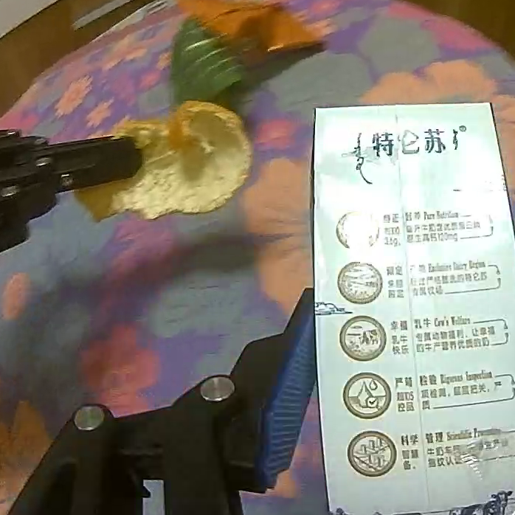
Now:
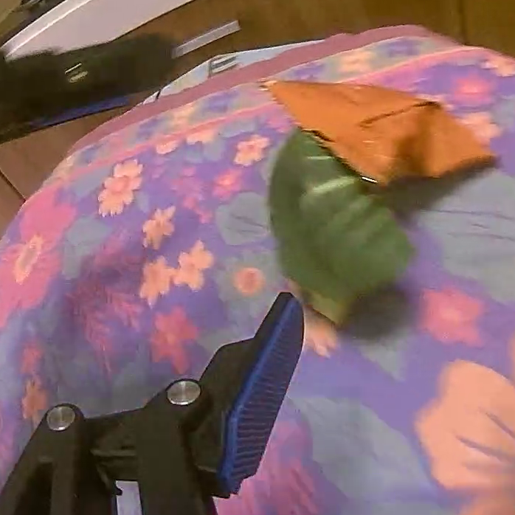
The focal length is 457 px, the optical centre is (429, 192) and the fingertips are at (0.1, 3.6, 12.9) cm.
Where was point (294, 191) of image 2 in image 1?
[179, 55]
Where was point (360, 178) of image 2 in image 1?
[216, 39]
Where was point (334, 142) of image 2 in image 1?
[205, 22]
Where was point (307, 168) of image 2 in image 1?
[186, 38]
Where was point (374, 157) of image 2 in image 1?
[228, 29]
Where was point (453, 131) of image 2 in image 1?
[294, 25]
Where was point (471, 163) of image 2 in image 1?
[303, 45]
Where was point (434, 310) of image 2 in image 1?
[266, 132]
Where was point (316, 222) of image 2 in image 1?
[188, 65]
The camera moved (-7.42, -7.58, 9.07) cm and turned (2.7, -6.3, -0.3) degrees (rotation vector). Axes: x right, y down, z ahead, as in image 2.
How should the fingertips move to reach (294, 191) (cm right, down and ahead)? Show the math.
Match in image 1: (179, 55)
Lens distortion: too large to triangulate
Estimated depth: about 17.4 cm
Right of the camera: about -5.3 cm
Down from the camera: about -0.1 cm
From the fingertips = (right, down, depth) - fingertips = (-5.3, -0.1, 17.4) - (0.1, 3.6, 12.9) = (-5.4, -3.7, 4.5) cm
Would the fingertips close on that exact spot? no
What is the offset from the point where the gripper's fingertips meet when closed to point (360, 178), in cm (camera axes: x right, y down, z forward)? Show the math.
Match in image 1: (216, 39)
Lens distortion: too large to triangulate
Estimated depth: about 16.9 cm
Right of the camera = (x - centre x) * depth / focal length = (360 - 429) * 16.9 / 457 = -2.6 cm
Down from the camera = (y - centre y) * depth / focal length = (178 - 192) * 16.9 / 457 = -0.5 cm
From the fingertips = (right, down, depth) - fingertips = (-2.6, -0.5, 16.9) - (0.1, 3.6, 12.9) = (-2.7, -4.1, 4.0) cm
Would the fingertips close on that exact spot? no
